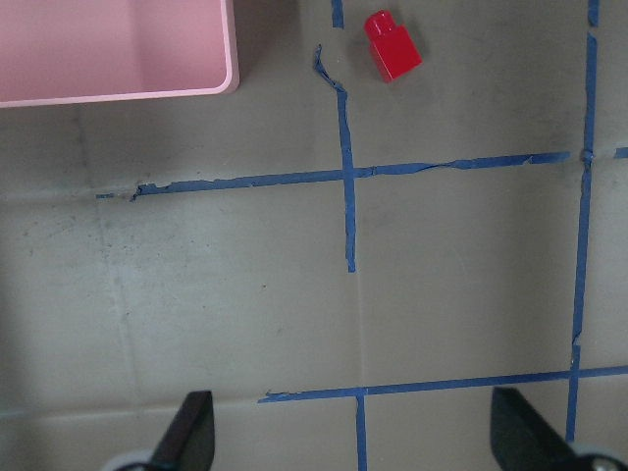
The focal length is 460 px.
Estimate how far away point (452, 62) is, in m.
0.426
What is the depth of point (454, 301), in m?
0.481
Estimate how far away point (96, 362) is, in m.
0.485
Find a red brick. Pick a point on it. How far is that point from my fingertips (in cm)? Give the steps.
Where the fingertips would meet: pixel (349, 400), depth ≈ 16.0 cm
Red brick: pixel (392, 45), depth ≈ 39.3 cm
Forward = object depth - fingertip depth = 39.3 - 16.0 = 23.3 cm
Right of the fingertips ≈ 5.5 cm
Down from the fingertips ≈ -22.3 cm
Straight-line distance = sqrt(forward^2 + right^2 + down^2) = sqrt(23.3^2 + 5.5^2 + (-22.3)^2) = 32.7 cm
